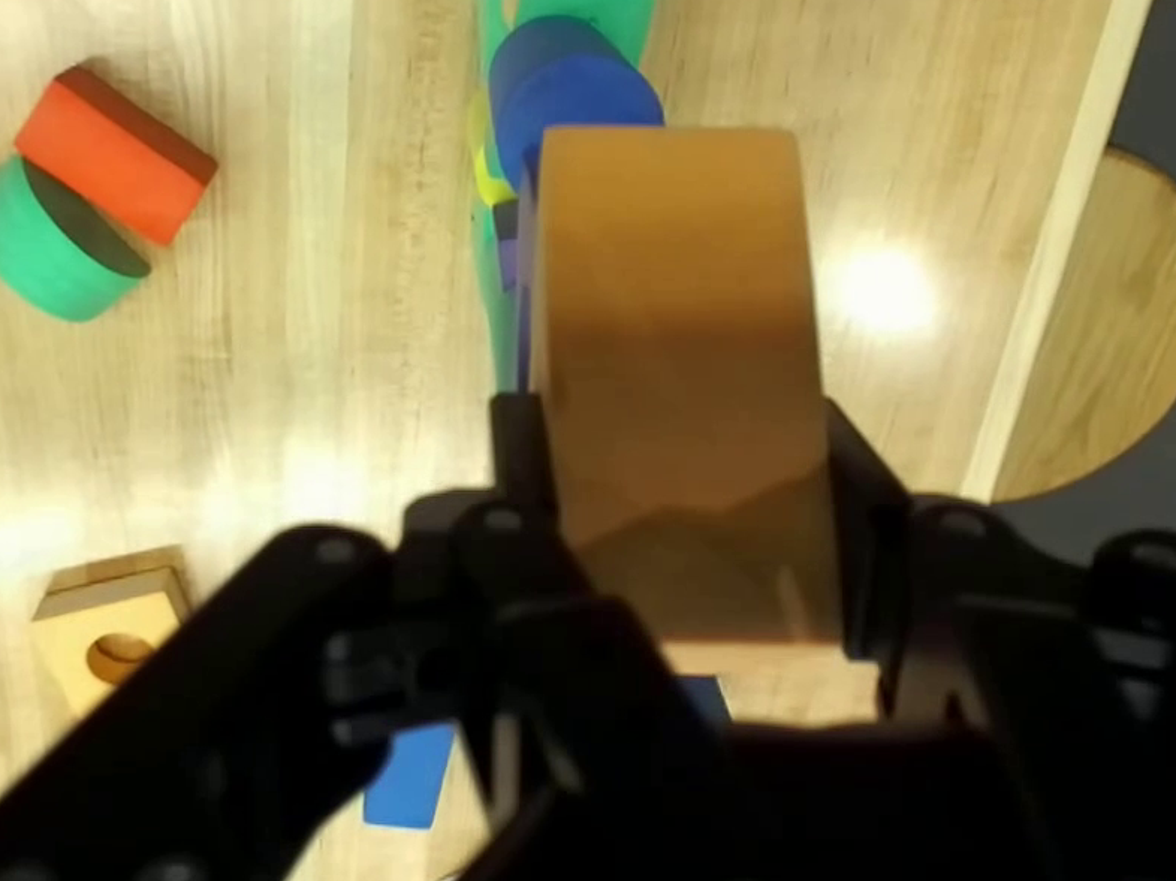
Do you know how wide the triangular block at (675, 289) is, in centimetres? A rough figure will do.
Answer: ~4 centimetres
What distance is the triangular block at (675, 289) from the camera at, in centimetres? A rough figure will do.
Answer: ~16 centimetres
